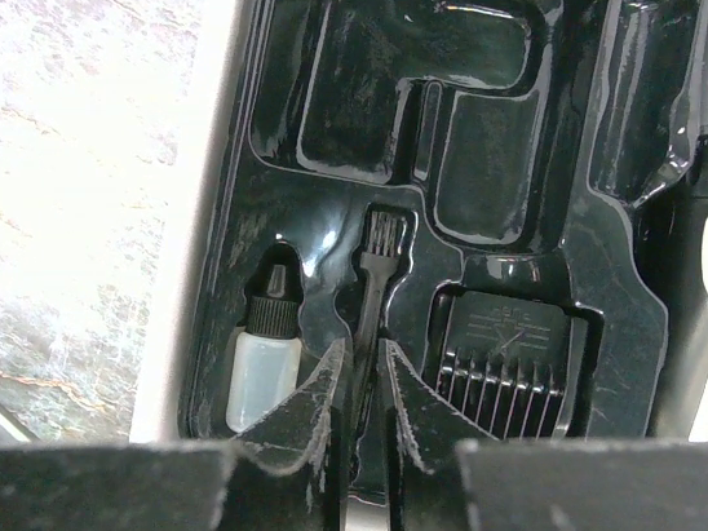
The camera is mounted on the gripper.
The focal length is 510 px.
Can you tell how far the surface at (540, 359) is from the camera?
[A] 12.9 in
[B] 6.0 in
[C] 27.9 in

[B]

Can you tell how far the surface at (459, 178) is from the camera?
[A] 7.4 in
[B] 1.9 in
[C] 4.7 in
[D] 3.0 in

[A]

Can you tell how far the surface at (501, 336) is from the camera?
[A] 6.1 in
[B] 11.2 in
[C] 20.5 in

[A]

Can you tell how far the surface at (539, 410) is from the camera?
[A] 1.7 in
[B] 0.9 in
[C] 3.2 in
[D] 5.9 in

[D]

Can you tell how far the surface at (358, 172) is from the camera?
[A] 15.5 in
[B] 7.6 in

[B]

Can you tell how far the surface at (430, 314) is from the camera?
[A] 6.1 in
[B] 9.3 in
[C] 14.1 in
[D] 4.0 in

[A]

